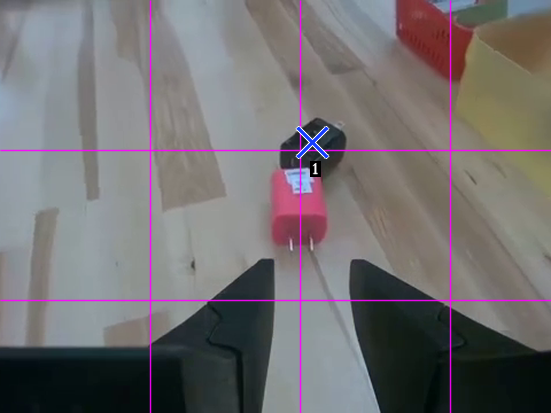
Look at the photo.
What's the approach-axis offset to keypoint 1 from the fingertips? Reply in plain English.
In the pointing direction, the distance still to close between the jaws and keypoint 1 is 16.5 cm.
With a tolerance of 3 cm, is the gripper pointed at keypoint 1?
Yes
